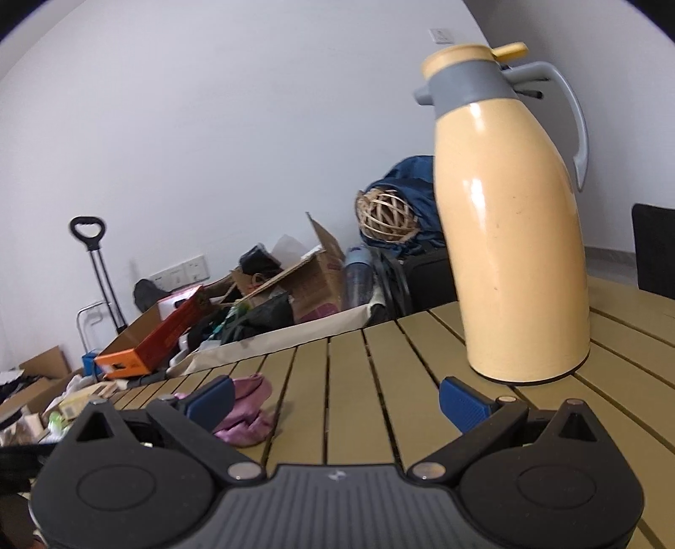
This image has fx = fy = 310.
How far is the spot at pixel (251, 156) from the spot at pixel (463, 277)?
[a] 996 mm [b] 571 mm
a

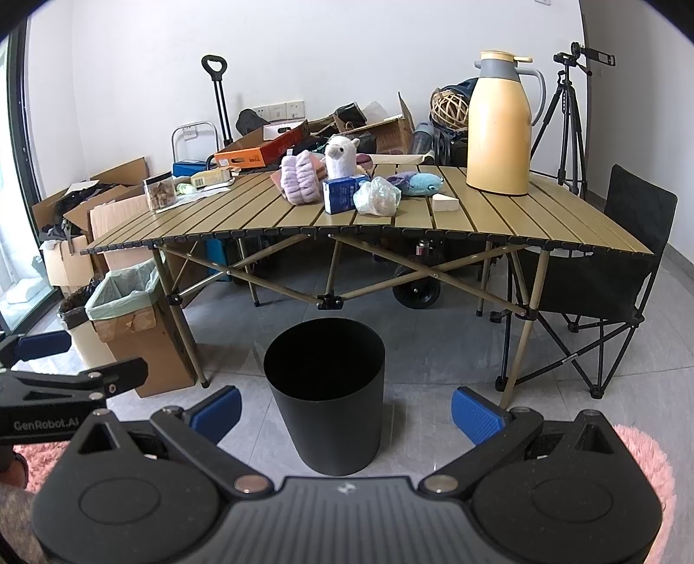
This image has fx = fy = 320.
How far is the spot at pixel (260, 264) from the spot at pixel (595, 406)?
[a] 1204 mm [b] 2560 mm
a

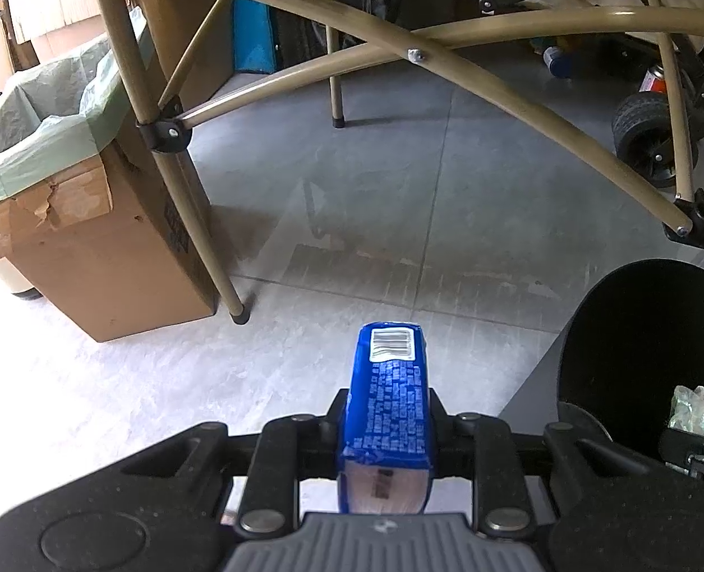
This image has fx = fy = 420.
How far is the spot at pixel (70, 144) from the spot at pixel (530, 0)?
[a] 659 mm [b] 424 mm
a

